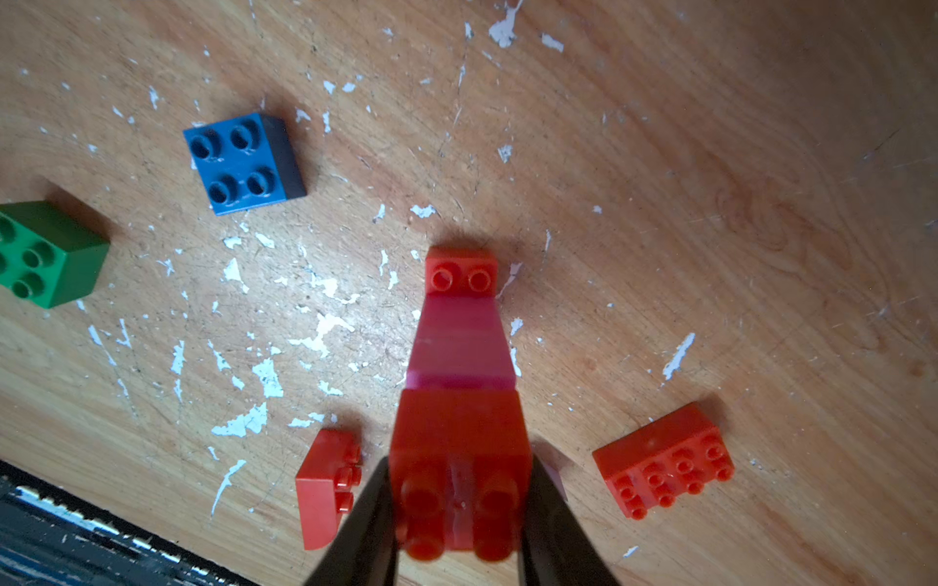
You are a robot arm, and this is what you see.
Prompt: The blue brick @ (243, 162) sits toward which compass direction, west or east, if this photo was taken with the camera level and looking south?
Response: east

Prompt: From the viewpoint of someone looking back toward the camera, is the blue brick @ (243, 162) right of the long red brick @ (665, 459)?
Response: yes

